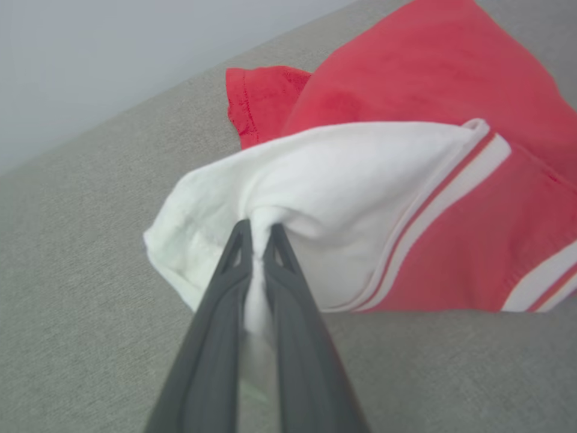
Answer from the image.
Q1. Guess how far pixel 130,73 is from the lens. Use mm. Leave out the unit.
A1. 462

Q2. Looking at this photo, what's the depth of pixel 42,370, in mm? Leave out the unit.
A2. 190

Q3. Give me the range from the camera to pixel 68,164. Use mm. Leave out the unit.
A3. 305

